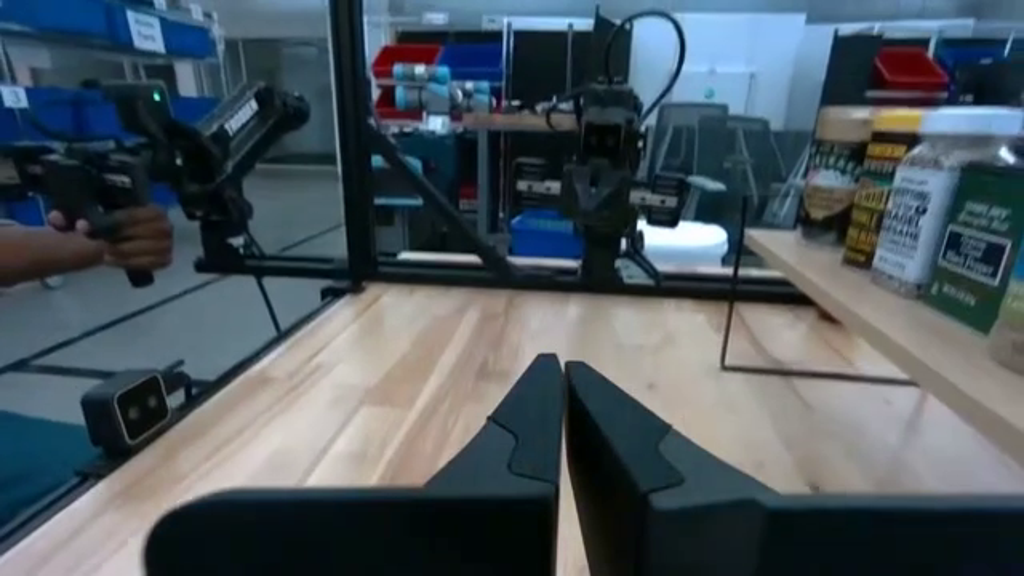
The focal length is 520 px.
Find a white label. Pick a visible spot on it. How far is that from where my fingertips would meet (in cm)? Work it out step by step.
Where the fingertips would meet: at (563, 380), depth: about 10.9 cm
White label: at (922, 184), depth: about 29.8 cm
Ahead = object depth - fingertip depth = 29.8 - 10.9 = 18.9 cm
Right of the fingertips: about 22.8 cm
Down from the fingertips: about -8.1 cm
Total distance = sqrt(ahead^2 + right^2 + down^2) = sqrt(18.9^2 + 22.8^2 + (-8.1)^2) = 30.7 cm
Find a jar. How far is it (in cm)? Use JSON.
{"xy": [968, 133], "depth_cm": 28.1}
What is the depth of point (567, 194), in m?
0.551
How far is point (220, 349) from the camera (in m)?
2.329
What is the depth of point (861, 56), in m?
3.514
